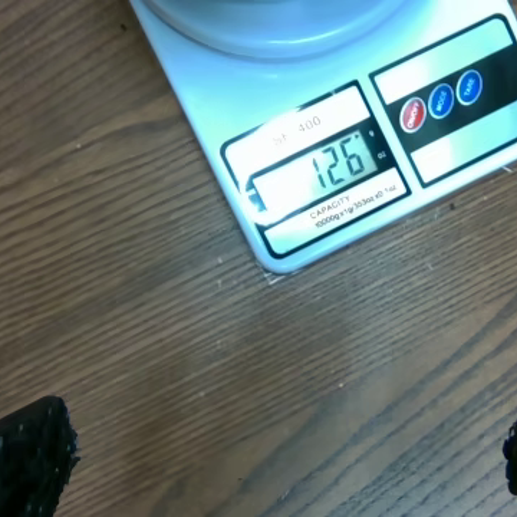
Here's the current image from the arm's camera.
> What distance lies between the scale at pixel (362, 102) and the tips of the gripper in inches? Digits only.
6.0
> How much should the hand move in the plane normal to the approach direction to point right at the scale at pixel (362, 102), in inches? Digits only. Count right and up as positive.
(1.1, 1.7)
